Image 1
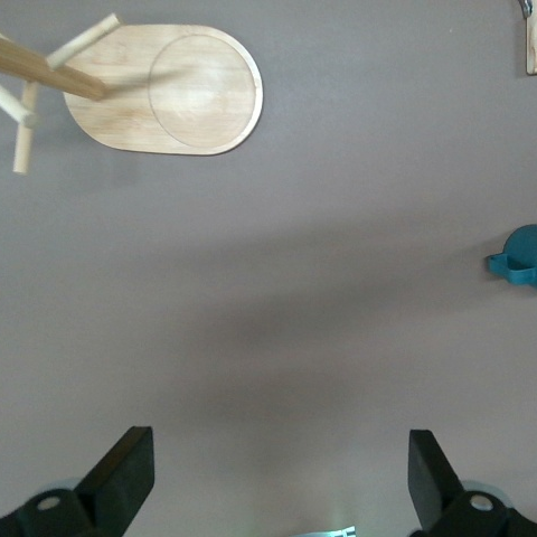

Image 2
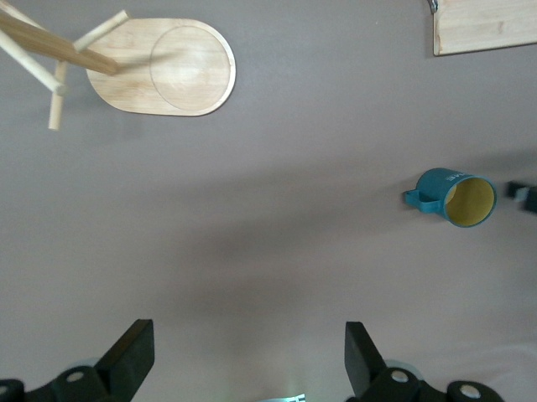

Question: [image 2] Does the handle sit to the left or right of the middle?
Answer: right

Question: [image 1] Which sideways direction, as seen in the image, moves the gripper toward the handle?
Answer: right

